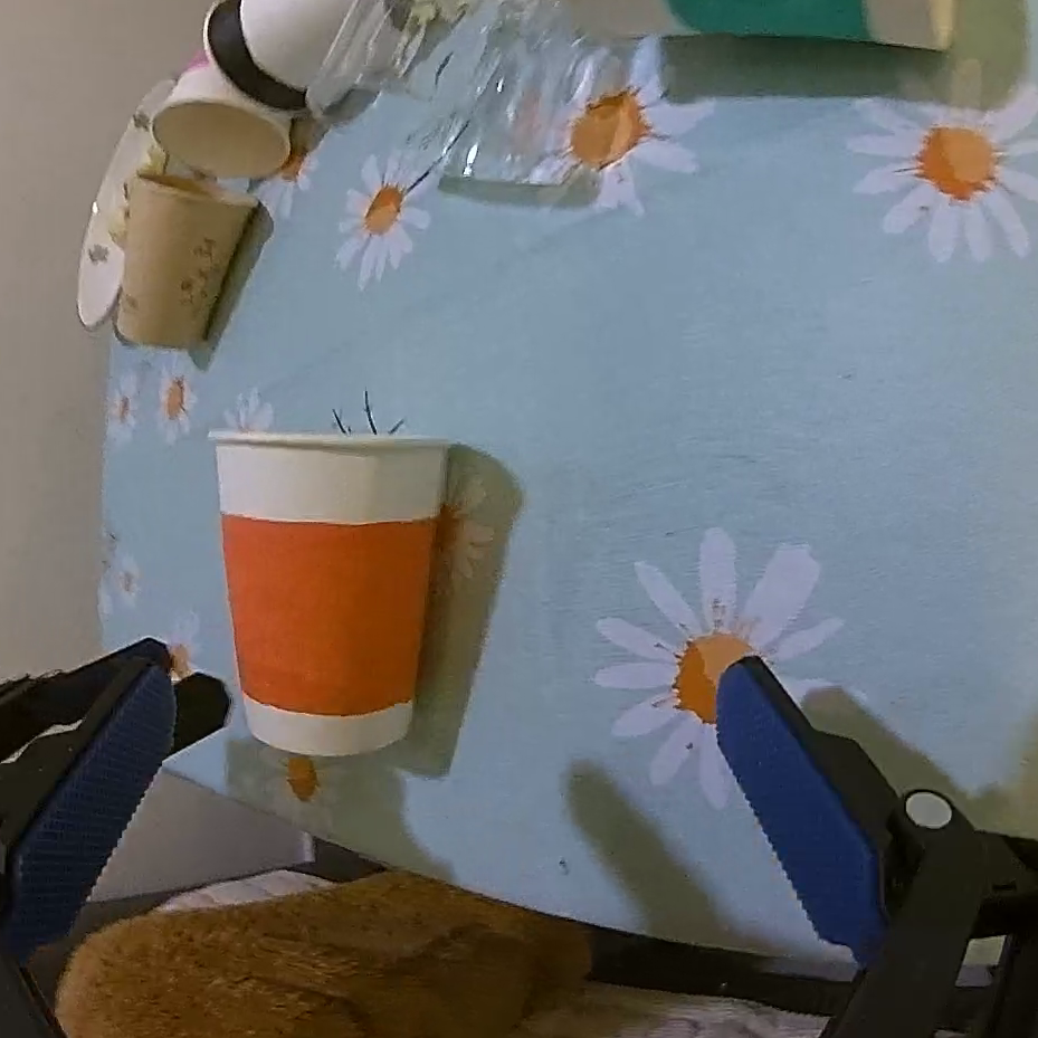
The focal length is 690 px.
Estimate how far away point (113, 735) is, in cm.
8.7
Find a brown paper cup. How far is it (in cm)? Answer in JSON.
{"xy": [183, 225], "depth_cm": 30.7}
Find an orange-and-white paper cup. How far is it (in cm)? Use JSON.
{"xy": [326, 517], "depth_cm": 17.9}
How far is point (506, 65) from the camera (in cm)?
21.2
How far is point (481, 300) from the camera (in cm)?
21.4
